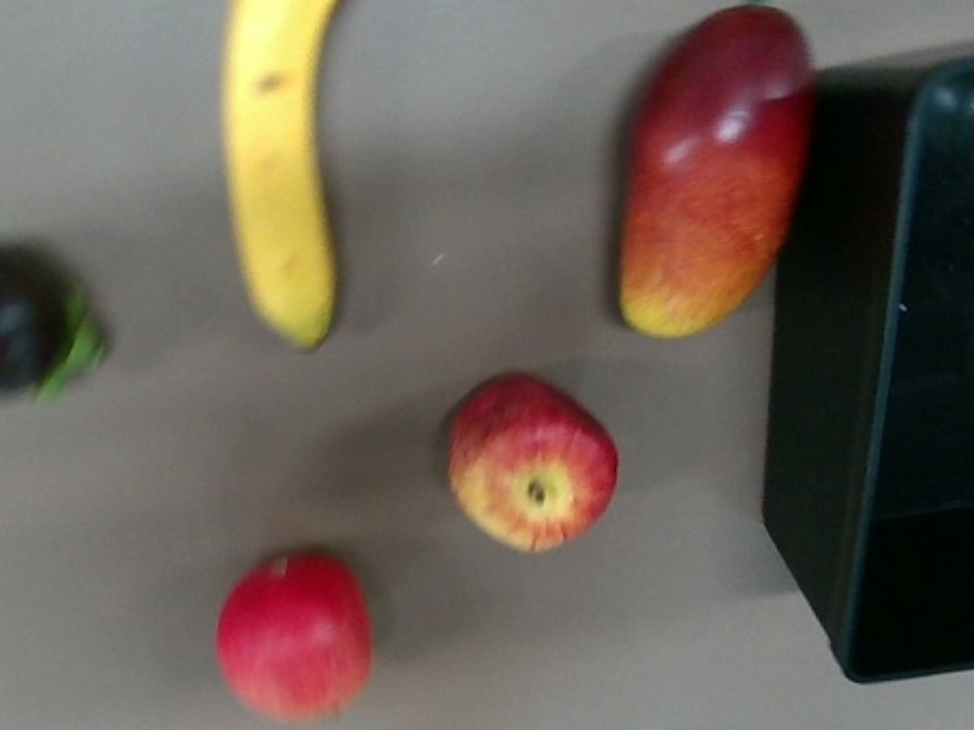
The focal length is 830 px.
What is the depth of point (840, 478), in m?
0.324
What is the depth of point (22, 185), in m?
0.340
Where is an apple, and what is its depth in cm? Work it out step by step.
Pixel: (534, 465)
Endpoints: (458, 406), (596, 521)
Span in pixels = sqrt((596 - 458)^2 + (521 - 406)^2) = 180 px
Real span ≈ 7.7 cm
Distance = focal length * real span / span in pixels = 830 * 7.7 / 180 = 35.5 cm
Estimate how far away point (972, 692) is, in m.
0.486
